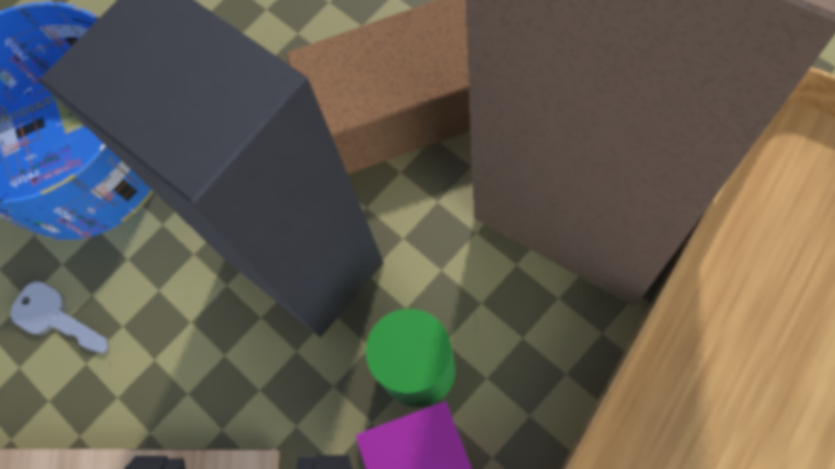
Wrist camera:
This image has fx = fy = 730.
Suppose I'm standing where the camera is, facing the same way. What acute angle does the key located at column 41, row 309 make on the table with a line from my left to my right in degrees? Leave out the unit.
29
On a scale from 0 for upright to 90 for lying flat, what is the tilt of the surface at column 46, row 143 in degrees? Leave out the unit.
90
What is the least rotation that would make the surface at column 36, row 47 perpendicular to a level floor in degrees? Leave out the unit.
3
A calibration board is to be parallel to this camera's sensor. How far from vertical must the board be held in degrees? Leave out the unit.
68
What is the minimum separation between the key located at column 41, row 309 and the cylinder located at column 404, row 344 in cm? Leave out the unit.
11.7
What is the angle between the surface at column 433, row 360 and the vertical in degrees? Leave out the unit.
90
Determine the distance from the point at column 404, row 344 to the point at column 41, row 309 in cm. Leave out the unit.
16.9
